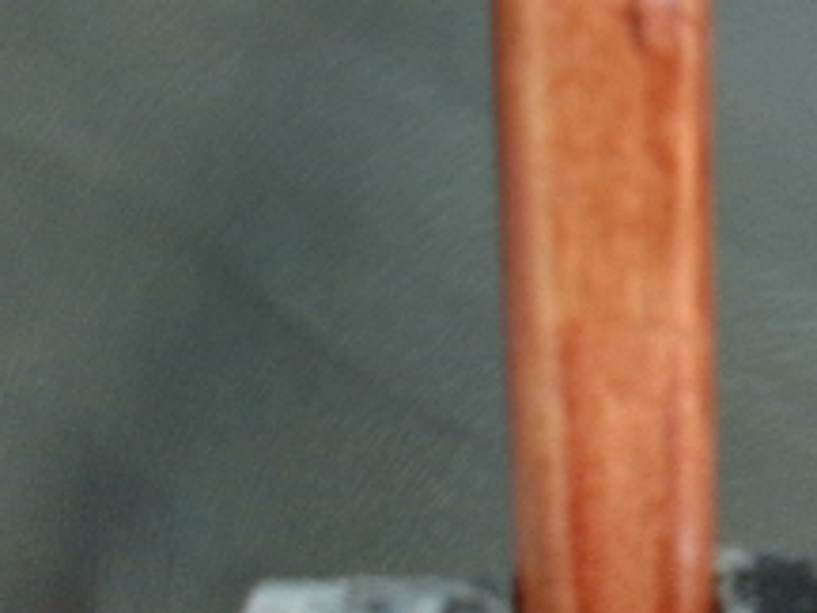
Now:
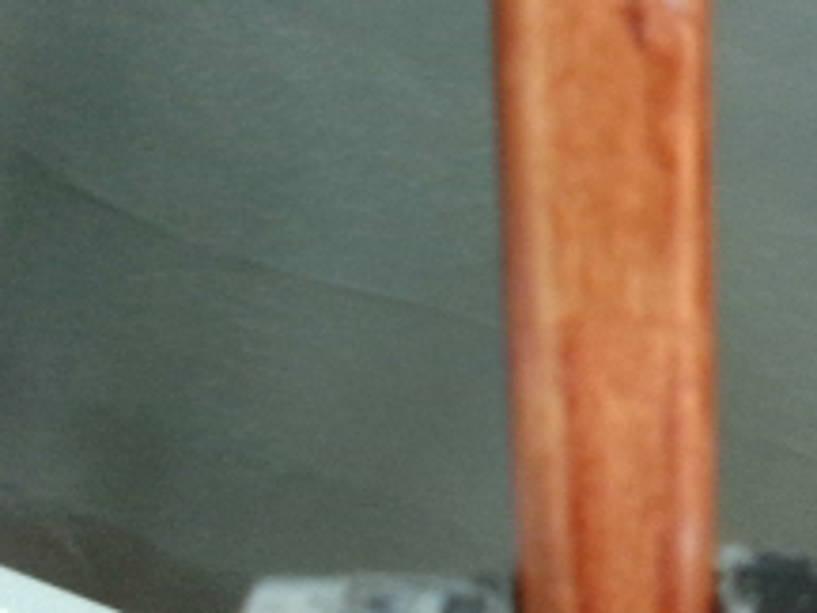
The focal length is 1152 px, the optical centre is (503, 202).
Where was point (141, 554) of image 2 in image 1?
out of view
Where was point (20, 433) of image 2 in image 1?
[168, 567]
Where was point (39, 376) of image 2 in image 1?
[201, 506]
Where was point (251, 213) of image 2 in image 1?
[480, 360]
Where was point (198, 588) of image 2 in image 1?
out of view
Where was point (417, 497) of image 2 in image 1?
out of view
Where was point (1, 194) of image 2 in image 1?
[199, 292]
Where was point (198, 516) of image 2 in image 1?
out of view
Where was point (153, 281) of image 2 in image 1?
[350, 420]
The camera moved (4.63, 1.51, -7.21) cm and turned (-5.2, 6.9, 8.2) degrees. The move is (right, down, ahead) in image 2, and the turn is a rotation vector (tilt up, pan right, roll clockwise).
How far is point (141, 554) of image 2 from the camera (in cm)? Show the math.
In image 1: out of view, so can't triangulate
Depth by eye ≈ 47.2 cm
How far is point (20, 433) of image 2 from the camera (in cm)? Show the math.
In image 1: (168, 567)
Lens distortion: small
Without the rotation = (168, 567) rotated by (5.2, -6.9, -8.2) degrees = (73, 521)
Shift in y = 521 − 433 = 88 px
Pixels from centre = 521 − 202 = 319 px
Depth = (focal length × move down − pixels from centre × move ahead) / shift = (1152 × 1.51 − 319 × (-7.21)) / 88 = (1739.52 − (-2299.99)) / 88 = 4039.51 / 88 = 45.9 cm
